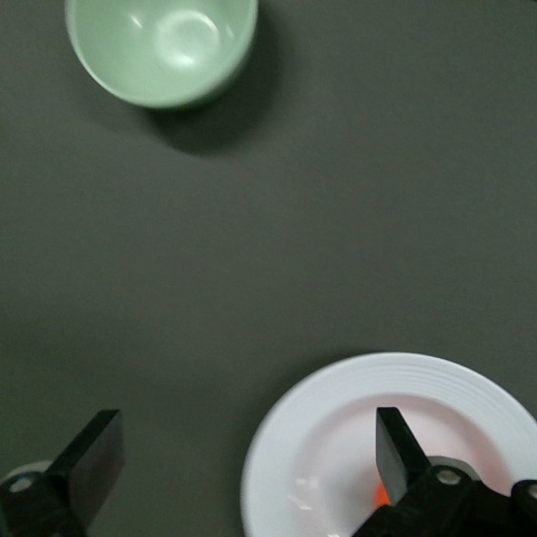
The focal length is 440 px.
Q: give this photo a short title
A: gripper over two dishes
Q: How far ahead along the tool axis is the plate seen at <342, 448> from the TCP, in centimeters? Digits only.
A: 16.3
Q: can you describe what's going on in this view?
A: a gripper with two dark jaws is hovering over a plain dark grey surface. a white dish with a wide rim sits at the lower right, with a bit of something orange showing from behind one of the jaws. at the top left there's a shiny pale green bowl, partly cut off by the edge of the photo.
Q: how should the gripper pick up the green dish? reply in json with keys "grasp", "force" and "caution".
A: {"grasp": "pinch the rim with one jaw inside and one outside", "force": "gentle but firm", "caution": "the glossy surface may be slippery, so lift slowly and keep it level"}
Q: Right or left: which way to slide the gripper toward the plate seen at <342, 448>?
A: right
